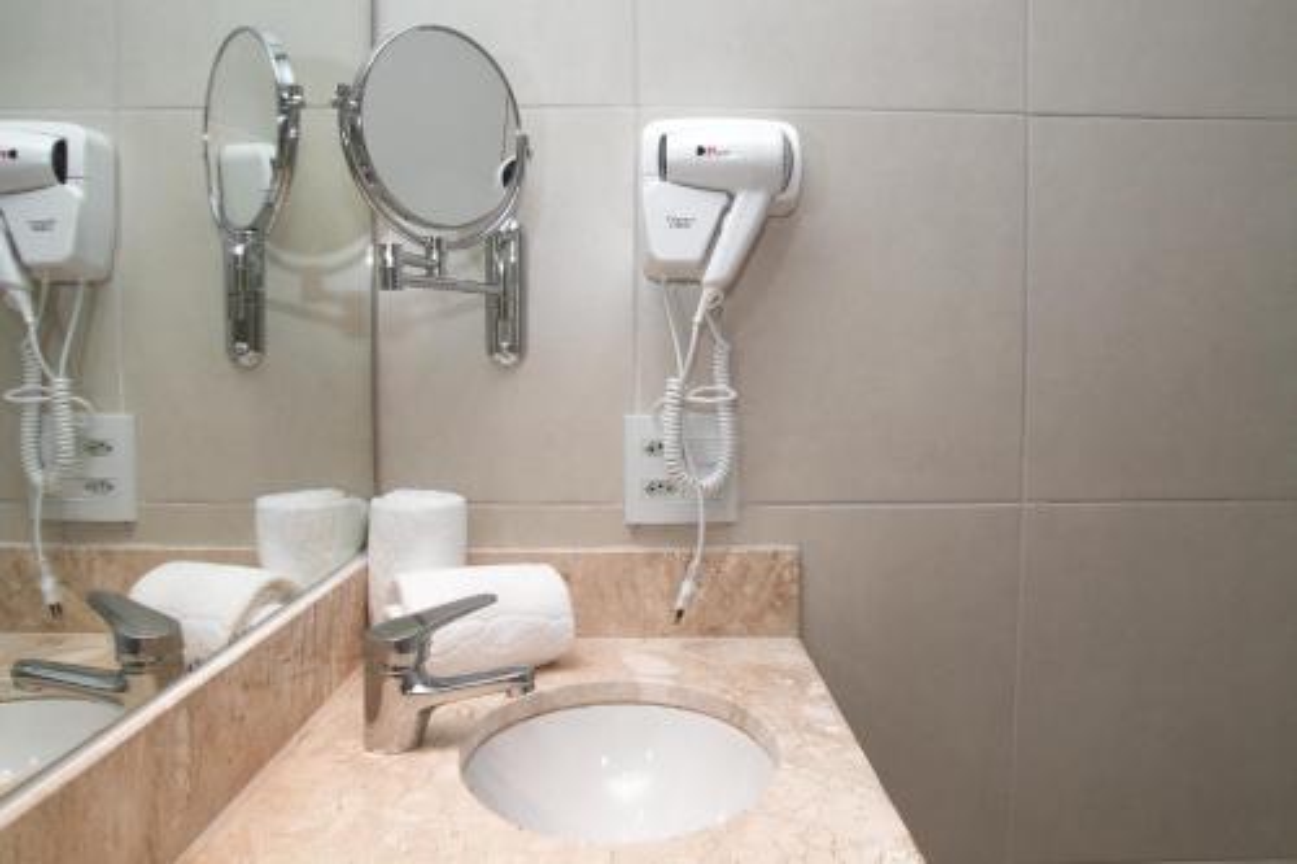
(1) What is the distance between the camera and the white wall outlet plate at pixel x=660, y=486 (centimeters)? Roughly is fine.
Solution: 104 cm
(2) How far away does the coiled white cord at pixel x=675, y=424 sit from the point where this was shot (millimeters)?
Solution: 992 mm
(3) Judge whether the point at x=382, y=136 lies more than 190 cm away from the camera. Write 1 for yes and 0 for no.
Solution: 0
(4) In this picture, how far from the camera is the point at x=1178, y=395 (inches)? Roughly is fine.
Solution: 42 in
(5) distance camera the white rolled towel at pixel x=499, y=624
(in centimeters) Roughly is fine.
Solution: 88 cm
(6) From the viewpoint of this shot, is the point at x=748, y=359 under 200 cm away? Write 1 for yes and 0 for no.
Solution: 1
